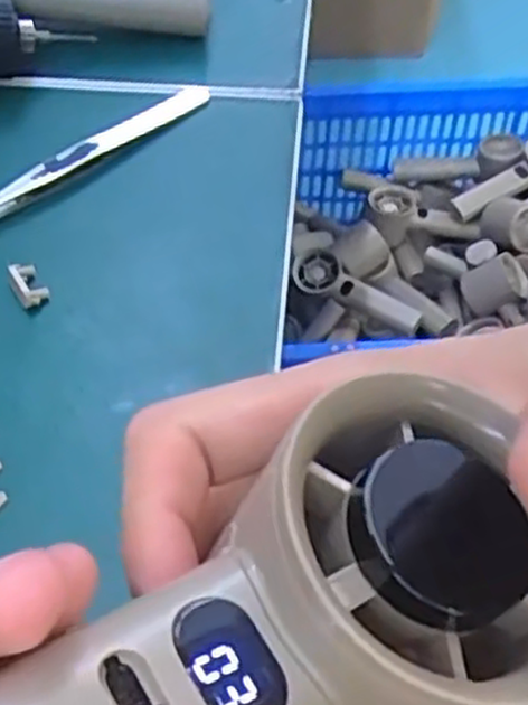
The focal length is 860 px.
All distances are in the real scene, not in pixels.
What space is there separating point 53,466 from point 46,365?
37 millimetres

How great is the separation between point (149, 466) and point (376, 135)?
3.223 feet

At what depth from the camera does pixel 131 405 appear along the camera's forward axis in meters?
0.268

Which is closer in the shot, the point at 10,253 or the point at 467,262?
the point at 10,253

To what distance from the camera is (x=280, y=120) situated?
0.359 m

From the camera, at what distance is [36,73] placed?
14.28 inches

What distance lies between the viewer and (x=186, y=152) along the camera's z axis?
1.141 ft

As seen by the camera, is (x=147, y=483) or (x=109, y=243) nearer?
(x=147, y=483)

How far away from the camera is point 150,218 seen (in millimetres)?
326

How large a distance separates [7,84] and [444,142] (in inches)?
32.23

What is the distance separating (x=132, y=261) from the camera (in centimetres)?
31.2

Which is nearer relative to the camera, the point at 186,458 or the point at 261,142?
the point at 186,458

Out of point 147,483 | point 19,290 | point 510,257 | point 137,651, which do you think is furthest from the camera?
point 510,257

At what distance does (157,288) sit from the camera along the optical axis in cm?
30.3

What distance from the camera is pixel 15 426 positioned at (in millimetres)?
260

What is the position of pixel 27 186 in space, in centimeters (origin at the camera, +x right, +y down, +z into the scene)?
(-8.8, -6.1, 31.7)

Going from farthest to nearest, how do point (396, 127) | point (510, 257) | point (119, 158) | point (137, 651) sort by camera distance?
point (396, 127) > point (510, 257) > point (119, 158) > point (137, 651)

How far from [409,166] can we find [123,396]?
2.916 ft

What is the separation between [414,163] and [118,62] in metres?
0.771

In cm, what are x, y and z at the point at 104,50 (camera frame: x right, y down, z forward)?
(-6.8, -12.8, 36.9)

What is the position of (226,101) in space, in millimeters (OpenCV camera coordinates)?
(-16, -104, 361)

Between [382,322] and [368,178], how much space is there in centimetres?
23.1

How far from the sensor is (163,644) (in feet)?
0.408
